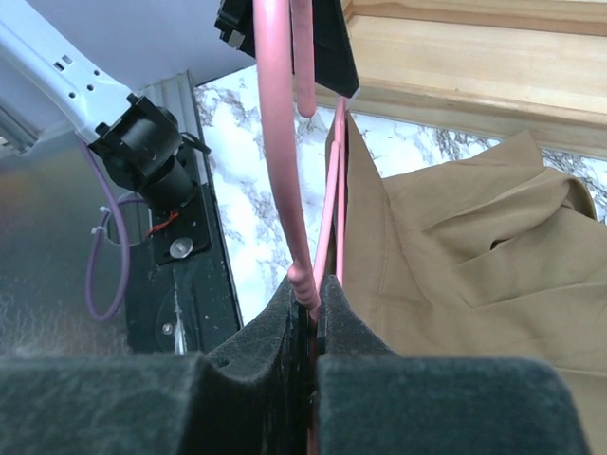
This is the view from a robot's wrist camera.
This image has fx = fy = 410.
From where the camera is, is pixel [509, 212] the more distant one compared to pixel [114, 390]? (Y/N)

Y

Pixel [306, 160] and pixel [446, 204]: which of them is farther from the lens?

Pixel [306, 160] is more distant.

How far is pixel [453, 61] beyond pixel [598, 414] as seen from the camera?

It's 302mm deeper.

